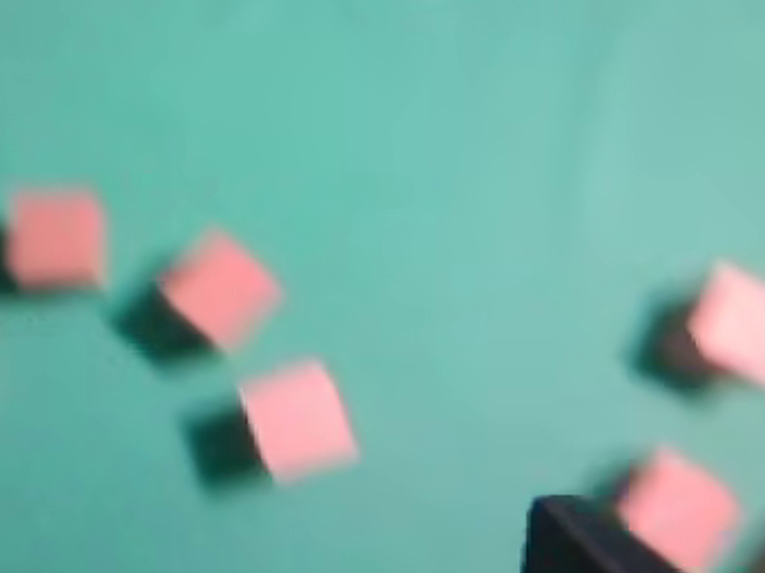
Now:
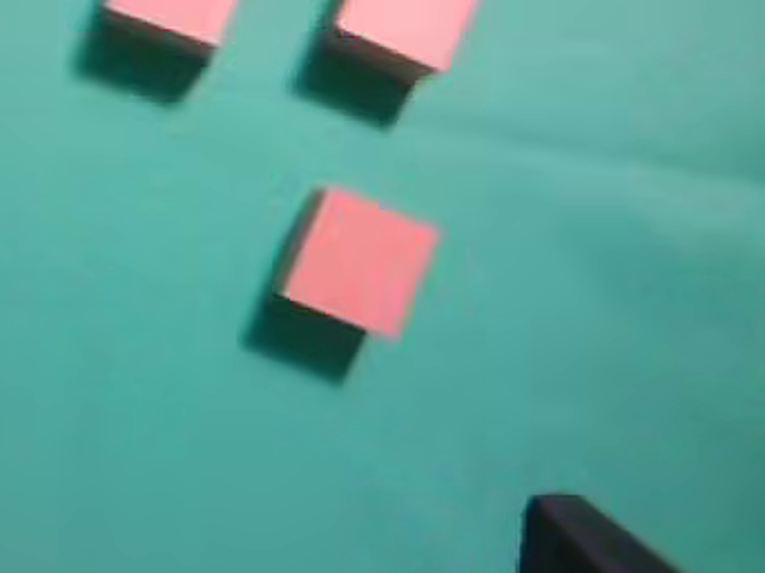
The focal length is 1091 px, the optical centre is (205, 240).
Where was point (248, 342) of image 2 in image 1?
out of view
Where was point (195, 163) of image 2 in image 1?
out of view
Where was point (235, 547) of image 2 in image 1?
out of view
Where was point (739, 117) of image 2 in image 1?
out of view
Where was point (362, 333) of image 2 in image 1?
out of view
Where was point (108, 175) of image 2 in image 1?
out of view
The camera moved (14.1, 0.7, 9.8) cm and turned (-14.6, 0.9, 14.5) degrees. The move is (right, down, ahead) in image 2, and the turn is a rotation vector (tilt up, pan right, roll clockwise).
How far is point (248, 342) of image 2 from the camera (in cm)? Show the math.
Same point in image 1: out of view, so can't triangulate
Depth by eye ≈ 30.2 cm
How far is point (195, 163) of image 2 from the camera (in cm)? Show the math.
Same point in image 1: out of view, so can't triangulate
Depth by eye ≈ 30.0 cm
